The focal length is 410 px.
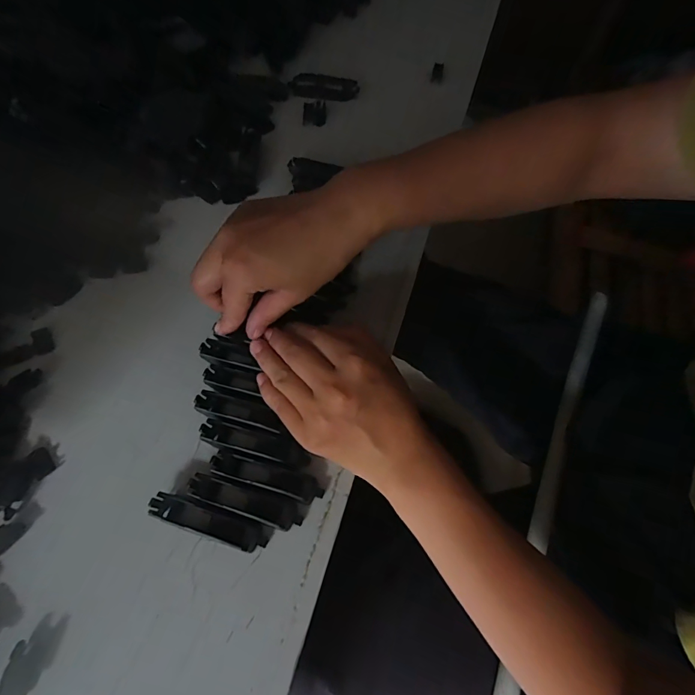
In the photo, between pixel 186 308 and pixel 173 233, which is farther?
pixel 173 233

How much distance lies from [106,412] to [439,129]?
0.44 m

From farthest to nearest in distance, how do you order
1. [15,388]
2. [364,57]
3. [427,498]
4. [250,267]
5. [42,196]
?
[364,57] > [42,196] > [15,388] > [427,498] > [250,267]

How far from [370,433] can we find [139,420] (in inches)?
6.58

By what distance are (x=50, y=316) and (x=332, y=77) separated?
1.198 ft

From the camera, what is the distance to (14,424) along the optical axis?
0.28 metres

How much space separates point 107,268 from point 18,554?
0.706 ft

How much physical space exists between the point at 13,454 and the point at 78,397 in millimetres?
51

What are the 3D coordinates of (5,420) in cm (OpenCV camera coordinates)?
(-23.5, 5.0, 28.4)

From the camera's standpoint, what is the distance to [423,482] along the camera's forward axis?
268 millimetres

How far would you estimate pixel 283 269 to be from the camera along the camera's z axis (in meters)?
0.25

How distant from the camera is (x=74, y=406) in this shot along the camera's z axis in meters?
0.30

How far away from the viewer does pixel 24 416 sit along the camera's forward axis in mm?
289

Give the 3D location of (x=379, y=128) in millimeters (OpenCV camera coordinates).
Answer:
(35, -242, 455)

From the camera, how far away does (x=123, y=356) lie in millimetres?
313

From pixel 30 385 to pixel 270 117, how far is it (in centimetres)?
33.2

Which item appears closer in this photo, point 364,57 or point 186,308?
point 186,308

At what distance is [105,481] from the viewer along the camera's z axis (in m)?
0.28

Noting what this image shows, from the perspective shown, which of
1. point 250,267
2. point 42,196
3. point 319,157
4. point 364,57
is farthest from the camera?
point 364,57

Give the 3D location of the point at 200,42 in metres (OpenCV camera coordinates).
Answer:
(-0.147, -0.304, 0.411)

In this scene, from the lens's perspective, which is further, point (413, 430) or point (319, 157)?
point (319, 157)

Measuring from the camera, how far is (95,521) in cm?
26.4

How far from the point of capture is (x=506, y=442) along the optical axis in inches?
18.44
